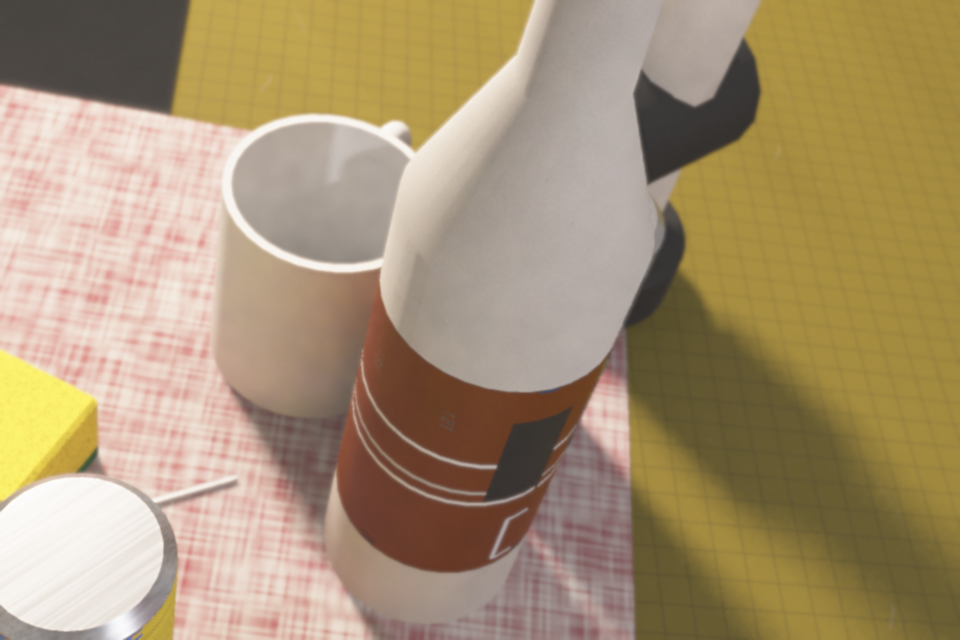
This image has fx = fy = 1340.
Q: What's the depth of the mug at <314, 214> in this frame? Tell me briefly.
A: Somewhere near 57.1 centimeters.
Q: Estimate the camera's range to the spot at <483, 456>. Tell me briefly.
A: The depth is 41.6 centimeters.
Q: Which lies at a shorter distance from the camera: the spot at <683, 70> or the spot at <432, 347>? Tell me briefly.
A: The spot at <432, 347> is closer.
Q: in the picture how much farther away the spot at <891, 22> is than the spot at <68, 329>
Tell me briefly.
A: 27.1 centimeters.
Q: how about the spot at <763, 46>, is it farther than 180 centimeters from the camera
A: no
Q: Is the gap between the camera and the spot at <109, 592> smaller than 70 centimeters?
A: yes
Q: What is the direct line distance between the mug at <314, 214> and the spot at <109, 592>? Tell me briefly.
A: They're about 25.6 centimeters apart.
